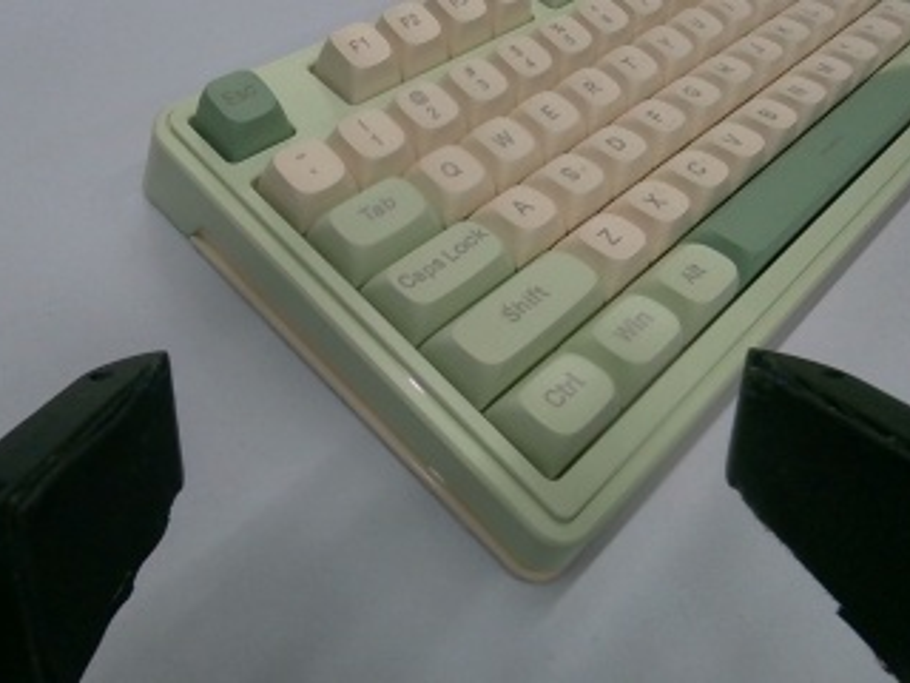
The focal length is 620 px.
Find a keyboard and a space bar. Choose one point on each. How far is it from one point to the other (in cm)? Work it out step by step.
Keyboard: at (524, 197), depth ≈ 14.4 cm
Space bar: at (769, 212), depth ≈ 15.0 cm
Offset across the image ≈ 6.2 cm
Depth offset = 15.0 − 14.4 = 0.6 cm
Distance = √(offset across the image² + depth offset²) = √(6.2² + 0.6²) = 6.2 cm
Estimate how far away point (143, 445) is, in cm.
8.0
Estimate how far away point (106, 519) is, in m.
0.072
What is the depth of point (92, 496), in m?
0.069
